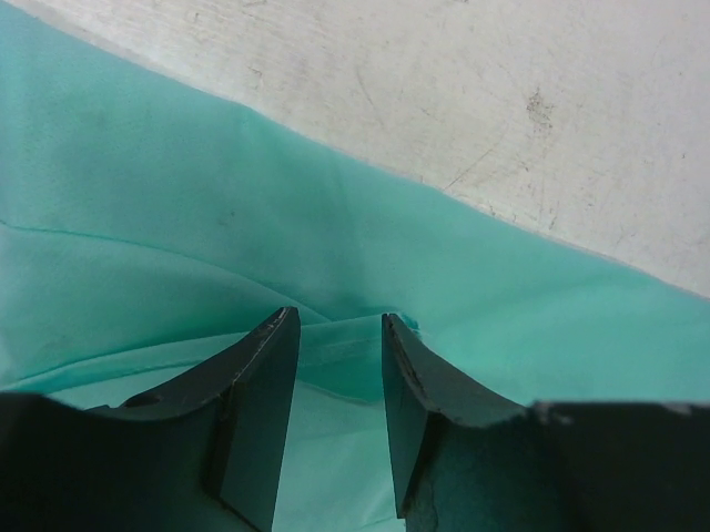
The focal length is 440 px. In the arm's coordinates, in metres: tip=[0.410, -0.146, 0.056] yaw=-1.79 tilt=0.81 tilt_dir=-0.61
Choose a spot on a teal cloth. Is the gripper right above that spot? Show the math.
Teal cloth: at (166, 215)
Spot straight below the gripper: (314, 302)
Error right in the picture ≈ -0.053 m
Error up in the picture ≈ 0.035 m
Picture right, in the arm's axes = (cos(yaw), sin(yaw)) = (cos(-1.79), sin(-1.79)) = (-0.217, -0.976)
Picture up, in the arm's axes = (-sin(yaw), cos(yaw)) = (0.976, -0.217)
Move = error right × picture right + error up × picture up = -0.053 × (-0.217, -0.976) + 0.035 × (0.976, -0.217) = (0.046, 0.044) m
New position = tip + move = (0.410, -0.146) + (0.046, 0.044) = (0.456, -0.102) m
Length of the move = √(0.046² + 0.044²) = 0.064 m
Lined up (within 0.02 m)? 0.064 ≥ 0.02, so no
